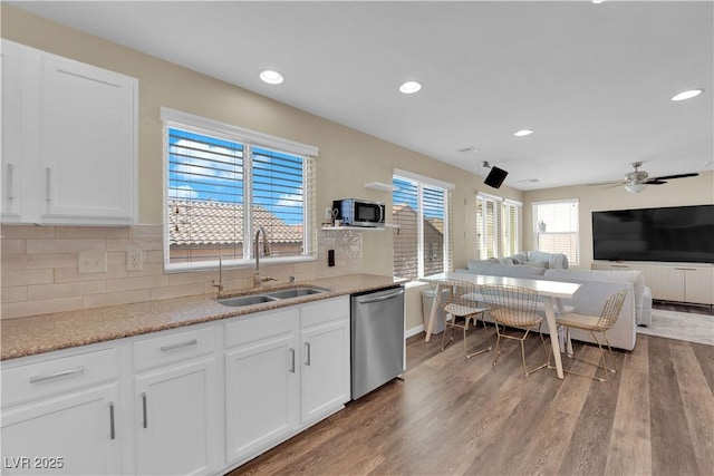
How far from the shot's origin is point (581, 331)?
3.84m

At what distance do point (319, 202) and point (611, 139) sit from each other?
3599mm

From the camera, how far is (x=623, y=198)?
21.5 feet

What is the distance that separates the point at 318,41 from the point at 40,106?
144cm

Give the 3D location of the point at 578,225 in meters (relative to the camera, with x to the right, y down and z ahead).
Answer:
(5.02, -0.28, 7.10)

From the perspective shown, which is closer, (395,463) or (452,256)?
(395,463)

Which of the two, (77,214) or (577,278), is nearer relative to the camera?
(77,214)

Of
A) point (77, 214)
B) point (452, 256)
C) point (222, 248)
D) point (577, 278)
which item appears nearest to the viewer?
point (77, 214)

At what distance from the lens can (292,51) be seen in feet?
6.59

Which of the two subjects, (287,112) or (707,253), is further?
(707,253)

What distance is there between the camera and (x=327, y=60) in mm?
2105

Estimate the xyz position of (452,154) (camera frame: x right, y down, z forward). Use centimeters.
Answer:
(136, -119, 446)

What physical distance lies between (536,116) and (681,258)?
213 inches

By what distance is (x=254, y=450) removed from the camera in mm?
1866

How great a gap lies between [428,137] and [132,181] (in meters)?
3.01

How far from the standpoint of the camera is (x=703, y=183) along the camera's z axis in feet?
18.9

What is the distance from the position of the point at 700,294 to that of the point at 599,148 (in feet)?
12.9

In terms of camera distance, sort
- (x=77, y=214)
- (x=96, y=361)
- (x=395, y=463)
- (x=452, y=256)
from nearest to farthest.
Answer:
(x=96, y=361), (x=77, y=214), (x=395, y=463), (x=452, y=256)

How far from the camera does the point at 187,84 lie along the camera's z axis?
7.29 ft

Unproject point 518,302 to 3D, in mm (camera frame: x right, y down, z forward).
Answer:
(1782, 715, 3463)

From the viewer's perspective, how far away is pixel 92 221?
1.64m

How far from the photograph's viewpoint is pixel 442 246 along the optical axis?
16.5 feet

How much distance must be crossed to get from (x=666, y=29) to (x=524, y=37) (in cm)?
77
